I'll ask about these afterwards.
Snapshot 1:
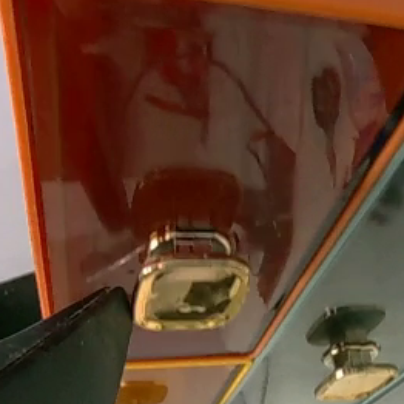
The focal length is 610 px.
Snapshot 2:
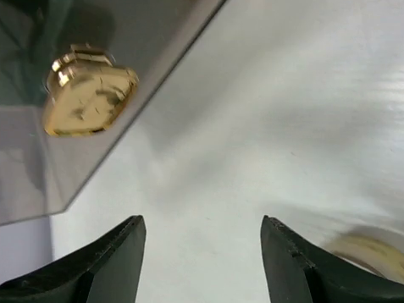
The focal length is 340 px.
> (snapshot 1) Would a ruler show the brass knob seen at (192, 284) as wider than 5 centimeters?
No.
